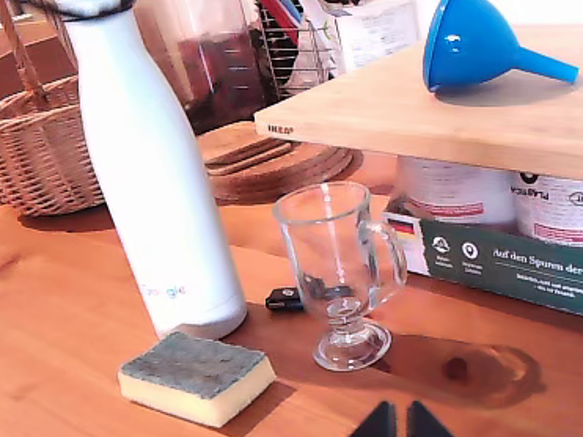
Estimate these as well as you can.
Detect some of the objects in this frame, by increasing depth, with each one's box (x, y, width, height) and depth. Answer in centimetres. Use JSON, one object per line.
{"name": "clear glass mug", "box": [273, 181, 134, 190], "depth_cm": 44.7}
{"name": "yellow sponge", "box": [118, 332, 159, 96], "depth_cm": 46.3}

